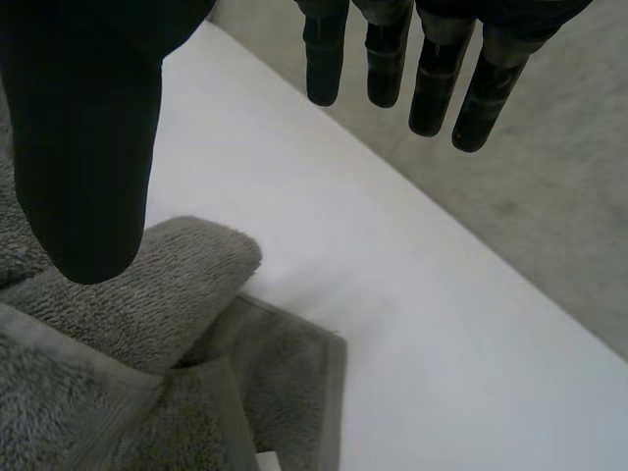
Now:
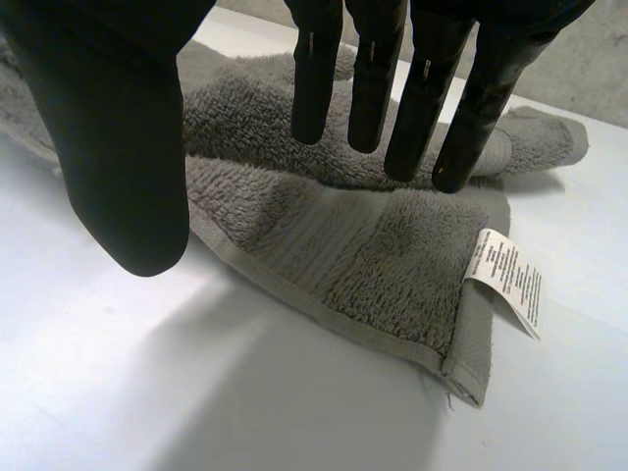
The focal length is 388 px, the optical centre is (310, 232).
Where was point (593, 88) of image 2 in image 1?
[603, 310]
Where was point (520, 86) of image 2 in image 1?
[537, 277]
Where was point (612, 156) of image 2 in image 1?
[597, 393]
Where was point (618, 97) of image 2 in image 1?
[624, 329]
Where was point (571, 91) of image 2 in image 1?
[582, 303]
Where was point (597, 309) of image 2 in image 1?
out of view
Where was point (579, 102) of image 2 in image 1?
[586, 316]
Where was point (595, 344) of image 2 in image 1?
out of view
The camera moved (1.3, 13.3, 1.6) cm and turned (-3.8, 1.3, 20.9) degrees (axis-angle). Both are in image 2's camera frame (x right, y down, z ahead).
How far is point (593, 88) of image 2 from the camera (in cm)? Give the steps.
Match in image 1: (603, 310)
Lens distortion: small
Corrected for the turn = (603, 310) rotated by (3.8, -1.3, -20.9) degrees = (593, 178)
Shift in y = 178 - 88 = 90 px
Pixels from centre = 178 - 232 = -54 px
Depth = (focal length * move down - pixels from centre * move ahead) / shift = (388 * 13.3 - (-54) * 1.6) / 90 = (5160.4 - (-86.4)) / 90 = 5246.8 / 90 = 58.3 cm
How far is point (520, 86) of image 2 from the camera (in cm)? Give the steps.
Match in image 1: (537, 277)
Lens distortion: small
Corrected for the turn = (537, 277) rotated by (3.8, -1.3, -20.9) degrees = (522, 170)
Shift in y = 170 - 86 = 84 px
Pixels from centre = 170 - 232 = -62 px
Depth = (focal length * move down - pixels from centre * move ahead) / shift = (388 * 13.3 - (-62) * 1.6) / 84 = (5160.4 - (-99.2)) / 84 = 5259.6 / 84 = 62.6 cm
